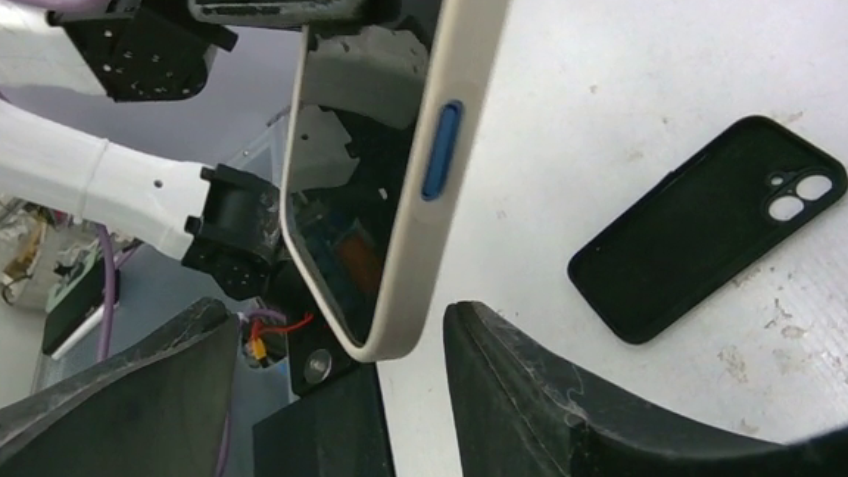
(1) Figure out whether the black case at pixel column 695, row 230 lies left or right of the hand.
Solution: Right.
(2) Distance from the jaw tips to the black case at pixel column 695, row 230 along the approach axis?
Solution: 16.6 centimeters.
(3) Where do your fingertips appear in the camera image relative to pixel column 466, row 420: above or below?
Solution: Above.
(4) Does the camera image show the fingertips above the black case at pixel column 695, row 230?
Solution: No.
